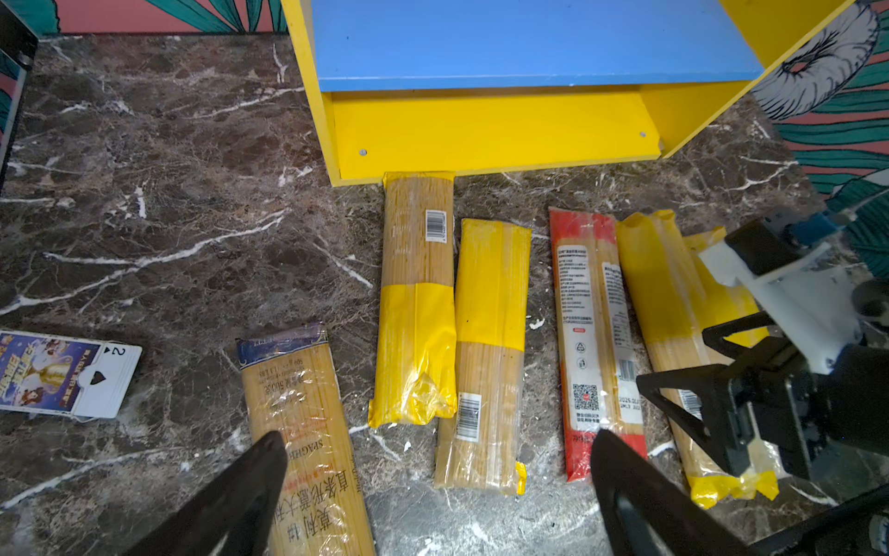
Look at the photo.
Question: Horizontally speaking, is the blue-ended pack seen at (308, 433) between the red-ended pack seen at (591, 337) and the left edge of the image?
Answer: yes

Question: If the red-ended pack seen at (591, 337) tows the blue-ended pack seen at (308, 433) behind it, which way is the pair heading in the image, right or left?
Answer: right

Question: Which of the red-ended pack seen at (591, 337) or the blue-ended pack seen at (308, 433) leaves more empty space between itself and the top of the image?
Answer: the blue-ended pack

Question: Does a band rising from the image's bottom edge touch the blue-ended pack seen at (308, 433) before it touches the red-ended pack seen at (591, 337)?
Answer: yes

